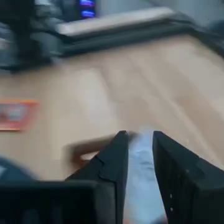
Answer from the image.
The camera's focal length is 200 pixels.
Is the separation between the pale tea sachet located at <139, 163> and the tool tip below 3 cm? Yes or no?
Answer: No.
